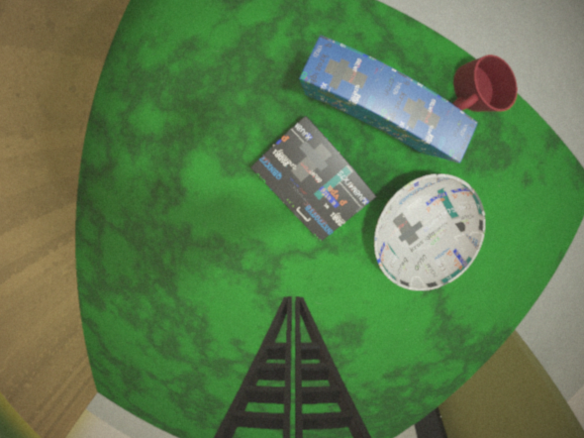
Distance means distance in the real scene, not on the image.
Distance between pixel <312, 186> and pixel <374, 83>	14.5cm
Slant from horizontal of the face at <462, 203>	52°
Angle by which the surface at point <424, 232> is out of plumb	90°
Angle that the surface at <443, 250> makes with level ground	44°
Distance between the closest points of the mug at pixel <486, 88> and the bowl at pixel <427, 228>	8.4cm
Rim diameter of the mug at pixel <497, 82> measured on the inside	6.8cm
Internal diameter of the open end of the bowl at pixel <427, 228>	15.5cm
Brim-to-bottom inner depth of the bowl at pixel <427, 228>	5.0cm
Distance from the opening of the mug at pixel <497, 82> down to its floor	5.6cm
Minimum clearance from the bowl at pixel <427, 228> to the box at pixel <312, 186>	1.5cm
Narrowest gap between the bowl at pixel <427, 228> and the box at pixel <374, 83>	2.0cm
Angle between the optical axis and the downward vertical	19°
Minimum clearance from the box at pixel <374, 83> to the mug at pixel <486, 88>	2.3cm
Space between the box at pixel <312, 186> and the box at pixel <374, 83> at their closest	2.6cm
